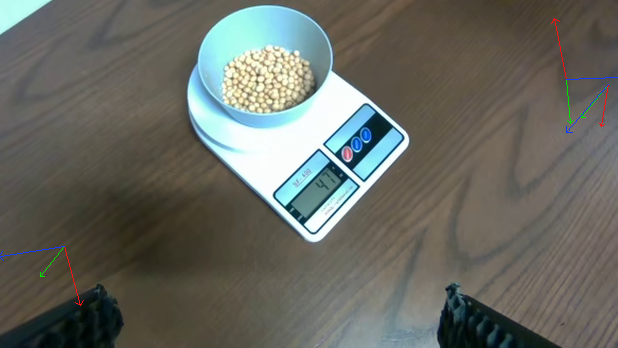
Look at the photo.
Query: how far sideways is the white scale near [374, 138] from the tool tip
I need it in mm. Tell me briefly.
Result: Approximately 95 mm right.
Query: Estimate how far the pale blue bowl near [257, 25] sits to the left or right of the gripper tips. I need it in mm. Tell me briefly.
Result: About 24 mm left.
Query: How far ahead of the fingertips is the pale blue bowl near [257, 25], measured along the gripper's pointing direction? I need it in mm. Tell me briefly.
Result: Around 305 mm to go.
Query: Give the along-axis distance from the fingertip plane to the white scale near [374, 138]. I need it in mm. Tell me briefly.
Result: Around 268 mm to go.
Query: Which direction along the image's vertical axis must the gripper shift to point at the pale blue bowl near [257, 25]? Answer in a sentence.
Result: Move up in the image.
